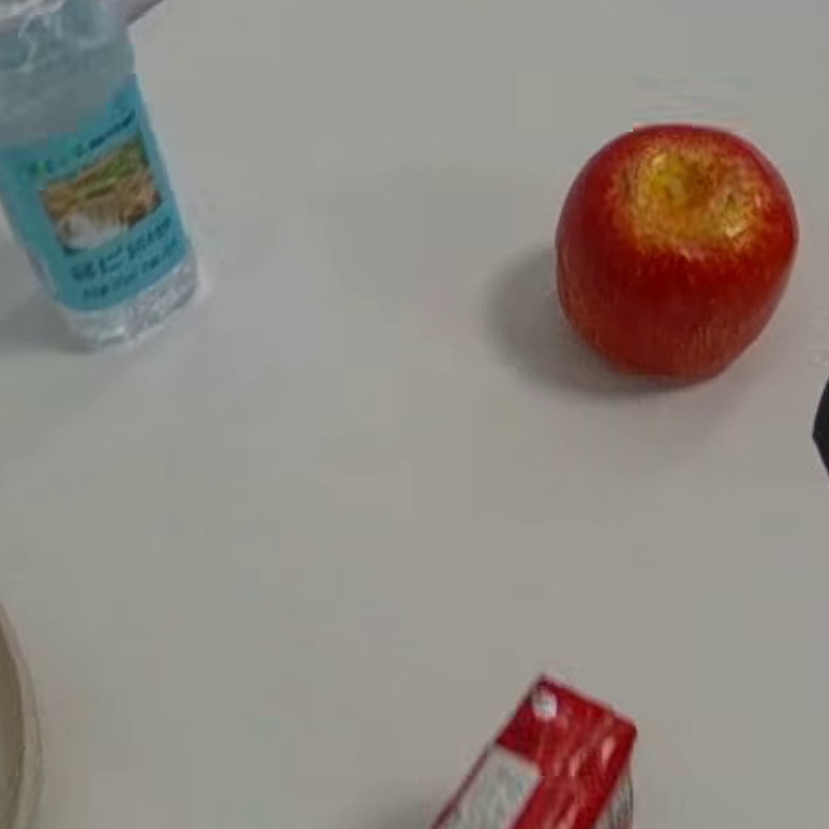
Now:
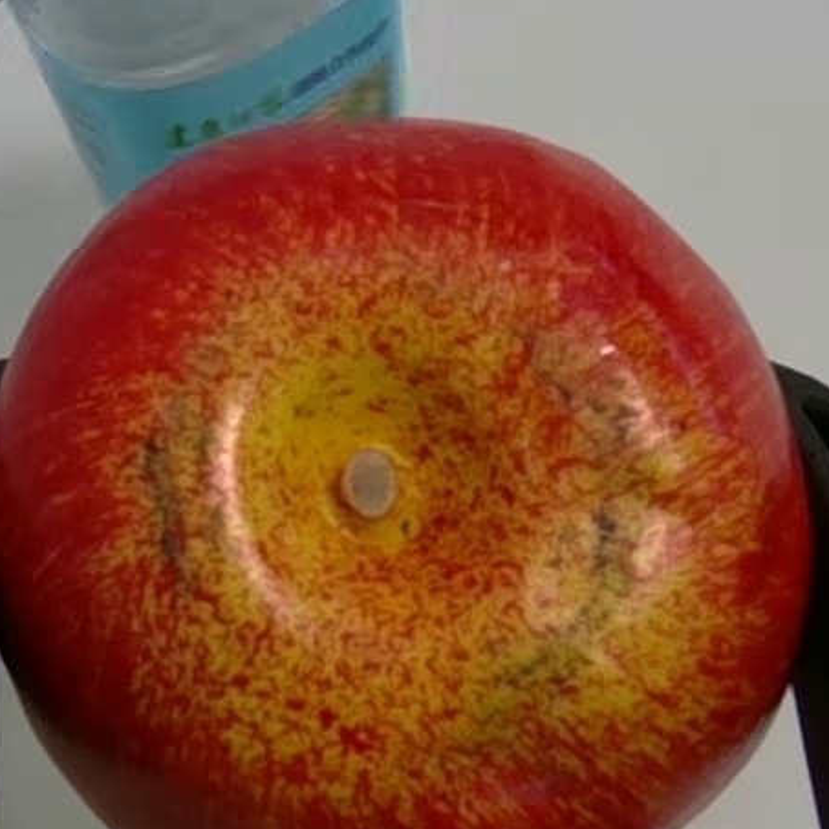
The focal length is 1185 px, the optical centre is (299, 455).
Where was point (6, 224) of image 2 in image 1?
out of view
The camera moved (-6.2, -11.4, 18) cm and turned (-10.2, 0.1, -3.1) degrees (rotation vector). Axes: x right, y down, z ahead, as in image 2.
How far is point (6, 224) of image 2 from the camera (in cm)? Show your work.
Same point in image 1: out of view, so can't triangulate
Depth by eye: about 30.1 cm
